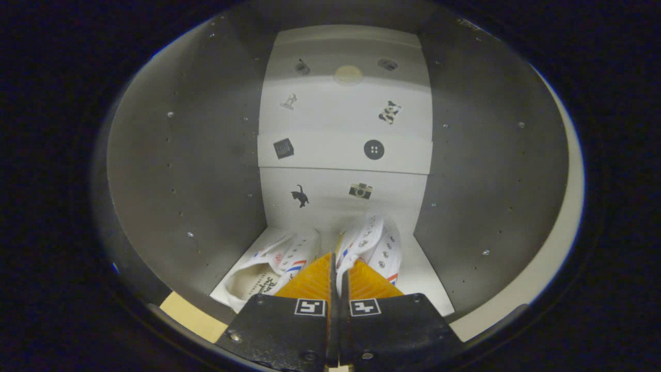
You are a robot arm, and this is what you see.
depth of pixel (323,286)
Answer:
93 millimeters
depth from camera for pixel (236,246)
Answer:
248 millimeters
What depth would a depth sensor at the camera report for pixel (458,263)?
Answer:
168 millimeters
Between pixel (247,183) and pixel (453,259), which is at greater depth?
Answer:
pixel (247,183)
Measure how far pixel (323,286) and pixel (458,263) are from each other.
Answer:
199 millimeters
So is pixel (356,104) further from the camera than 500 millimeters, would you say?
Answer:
no
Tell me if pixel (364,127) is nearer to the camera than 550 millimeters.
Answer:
yes
